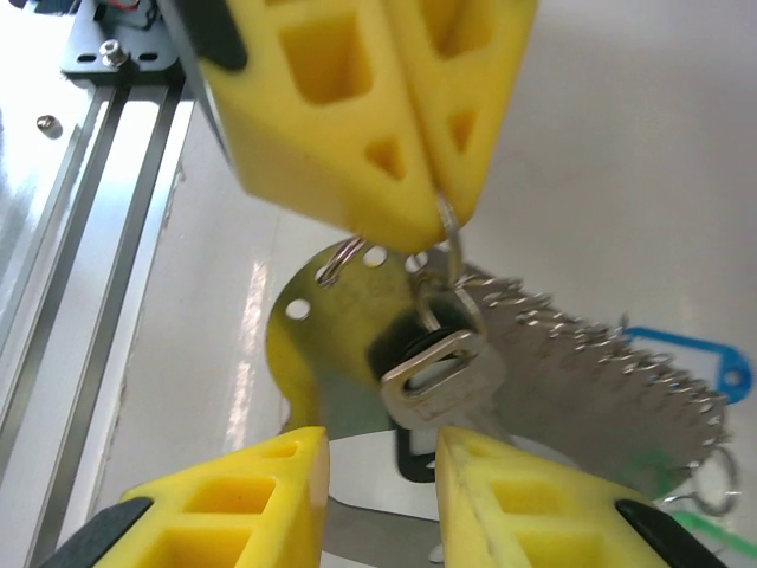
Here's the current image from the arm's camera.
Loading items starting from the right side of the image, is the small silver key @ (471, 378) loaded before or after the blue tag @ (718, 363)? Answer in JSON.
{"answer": "after"}
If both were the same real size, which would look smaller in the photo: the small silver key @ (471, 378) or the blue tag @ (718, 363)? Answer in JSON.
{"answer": "the blue tag"}
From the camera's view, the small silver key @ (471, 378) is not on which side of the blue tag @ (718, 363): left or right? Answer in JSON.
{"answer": "right"}
